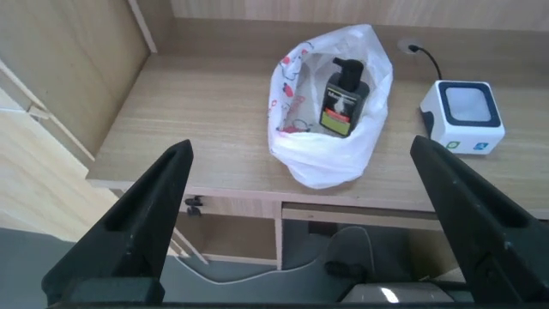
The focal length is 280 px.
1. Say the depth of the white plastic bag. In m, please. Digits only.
0.395
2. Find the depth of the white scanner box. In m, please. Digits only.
0.452
